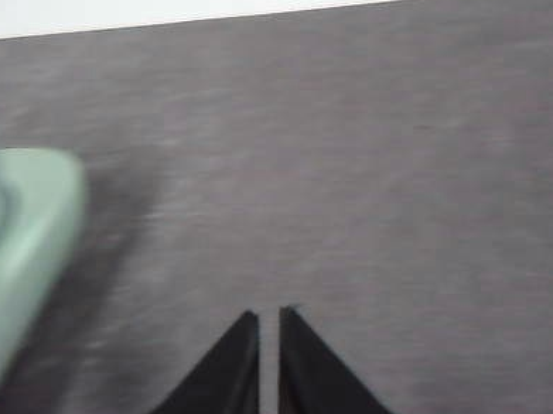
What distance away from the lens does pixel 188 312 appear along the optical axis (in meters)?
0.32

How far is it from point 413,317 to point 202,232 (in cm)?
13.5

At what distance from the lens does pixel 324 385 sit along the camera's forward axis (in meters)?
0.09

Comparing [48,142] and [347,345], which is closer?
[347,345]

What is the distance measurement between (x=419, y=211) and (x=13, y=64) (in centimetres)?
47.7

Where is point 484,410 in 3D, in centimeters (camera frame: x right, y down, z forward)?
(8.3, 8.1, 26.0)

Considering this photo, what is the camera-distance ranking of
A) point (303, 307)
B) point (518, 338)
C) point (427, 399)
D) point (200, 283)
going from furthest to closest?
1. point (200, 283)
2. point (303, 307)
3. point (518, 338)
4. point (427, 399)

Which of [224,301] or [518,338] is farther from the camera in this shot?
[224,301]

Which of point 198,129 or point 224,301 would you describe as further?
point 198,129

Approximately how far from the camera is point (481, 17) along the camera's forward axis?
614 millimetres

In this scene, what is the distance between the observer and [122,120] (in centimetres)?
51.5

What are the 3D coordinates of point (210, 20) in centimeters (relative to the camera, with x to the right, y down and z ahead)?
(-7.4, -20.8, 70.1)

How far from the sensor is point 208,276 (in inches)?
13.52

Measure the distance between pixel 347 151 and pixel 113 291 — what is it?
185 millimetres

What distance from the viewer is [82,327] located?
321 millimetres

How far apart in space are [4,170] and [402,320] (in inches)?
8.81

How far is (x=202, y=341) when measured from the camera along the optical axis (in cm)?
30.6

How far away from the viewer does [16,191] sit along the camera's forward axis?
0.33m

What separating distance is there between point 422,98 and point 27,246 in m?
0.32

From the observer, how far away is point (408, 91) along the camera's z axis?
0.50 meters

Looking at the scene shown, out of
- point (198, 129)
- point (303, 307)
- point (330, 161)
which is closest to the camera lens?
point (303, 307)

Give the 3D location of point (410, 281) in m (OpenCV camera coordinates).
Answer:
(0.068, 0.038, 0.324)

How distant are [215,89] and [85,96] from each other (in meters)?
0.12
